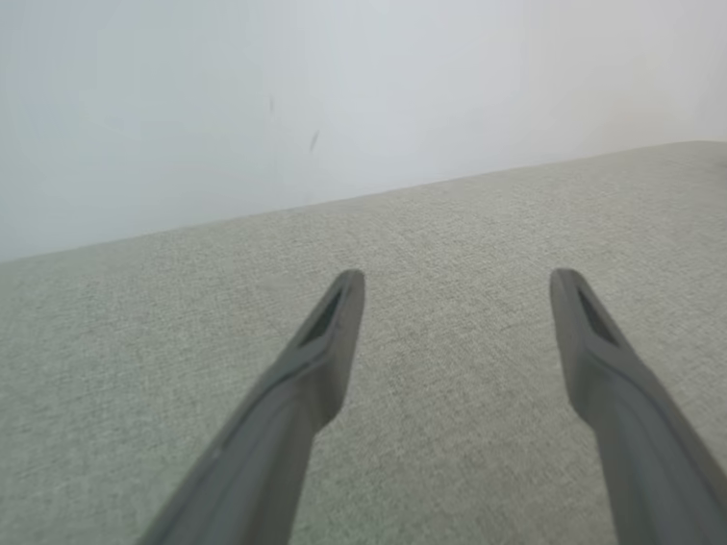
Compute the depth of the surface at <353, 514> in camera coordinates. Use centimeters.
Around 12 cm.
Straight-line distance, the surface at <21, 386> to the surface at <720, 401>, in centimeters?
Around 23 cm.
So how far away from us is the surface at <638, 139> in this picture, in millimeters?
Around 608 mm.
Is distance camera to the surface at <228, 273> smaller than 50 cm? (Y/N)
Y.
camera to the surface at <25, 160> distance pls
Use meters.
Around 0.38 m.
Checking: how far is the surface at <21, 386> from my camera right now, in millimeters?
Around 166 mm.
